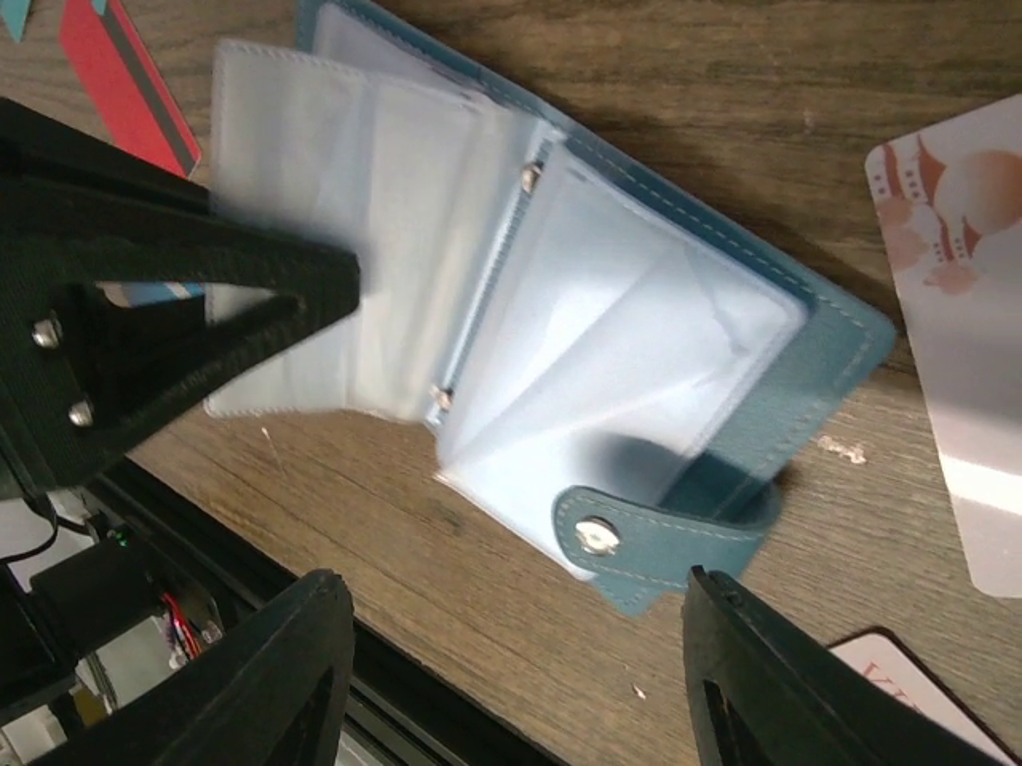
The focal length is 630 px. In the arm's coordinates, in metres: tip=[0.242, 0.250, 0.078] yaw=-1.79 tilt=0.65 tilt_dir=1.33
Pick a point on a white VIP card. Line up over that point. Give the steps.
White VIP card: pixel (874, 655)
Going straight down, the gripper lands at: (672, 458)
Gap right in the image ≈ 0.047 m
Gap up in the image ≈ -0.039 m
Image right, in the arm's axes = (cos(yaw), sin(yaw)) = (cos(-1.79), sin(-1.79)) = (-0.217, -0.976)
Image up, in the arm's axes = (-sin(yaw), cos(yaw)) = (0.976, -0.217)
Move = gap right × image right + gap up × image up = 0.047 × (-0.217, -0.976) + (-0.039) × (0.976, -0.217) = (-0.048, -0.037) m
Target = tip + move = (0.242, 0.250) + (-0.048, -0.037) = (0.194, 0.213) m
Distance to move = √((-0.048)² + (-0.037)²) = 0.061 m
Lined up to begin with (within 0.02 m)? 0.061 ≥ 0.02, so no
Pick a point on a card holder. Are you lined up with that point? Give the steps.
Card holder: pixel (629, 363)
Going straight down, the gripper lands at: (672, 458)
Gap right in the image ≈ -0.011 m
Gap up in the image ≈ 0.020 m
Image right, in the arm's axes = (cos(yaw), sin(yaw)) = (cos(-1.79), sin(-1.79)) = (-0.217, -0.976)
Image up, in the arm's axes = (-sin(yaw), cos(yaw)) = (0.976, -0.217)
Move = gap right × image right + gap up × image up = -0.011 × (-0.217, -0.976) + 0.020 × (0.976, -0.217) = (0.022, 0.006) m
Target = tip + move = (0.242, 0.250) + (0.022, 0.006) = (0.264, 0.256) m
Distance to move = √(0.022² + 0.006²) = 0.023 m
Lined up (within 0.02 m)? 0.023 ≥ 0.02, so no
